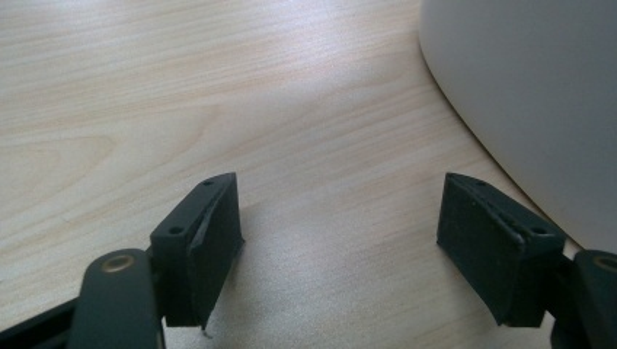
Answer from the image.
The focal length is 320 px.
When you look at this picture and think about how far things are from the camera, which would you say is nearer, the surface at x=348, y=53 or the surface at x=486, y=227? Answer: The surface at x=486, y=227 is nearer.
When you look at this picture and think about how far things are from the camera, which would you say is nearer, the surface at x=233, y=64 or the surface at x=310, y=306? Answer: The surface at x=310, y=306 is nearer.
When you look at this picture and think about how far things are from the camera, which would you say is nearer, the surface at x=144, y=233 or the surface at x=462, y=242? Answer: The surface at x=462, y=242 is nearer.
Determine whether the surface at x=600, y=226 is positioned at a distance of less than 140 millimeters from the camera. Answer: yes
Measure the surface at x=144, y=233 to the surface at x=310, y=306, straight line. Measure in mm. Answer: 64 millimeters
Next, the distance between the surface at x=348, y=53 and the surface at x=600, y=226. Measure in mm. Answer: Approximately 121 millimeters.
